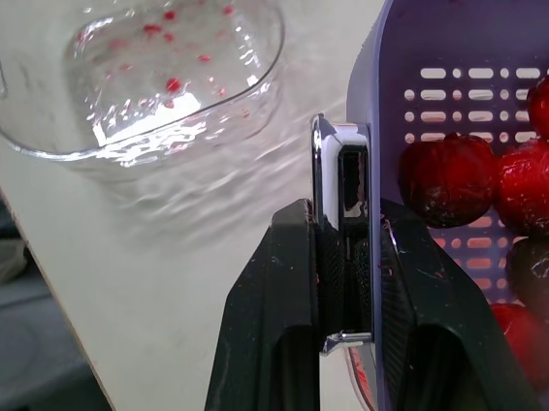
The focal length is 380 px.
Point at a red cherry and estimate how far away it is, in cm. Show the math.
Pixel: (541, 190)
Edge pixels: (540, 141), (540, 234)
Size in the image = 234 - 141 = 93 px
True size ≈ 2.9 cm
Distance = focal length * true size / size in the image = 380 * 2.9 / 93 = 11.8 cm
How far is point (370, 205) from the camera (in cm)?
7.4
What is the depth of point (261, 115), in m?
0.242
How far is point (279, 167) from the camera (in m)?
0.234
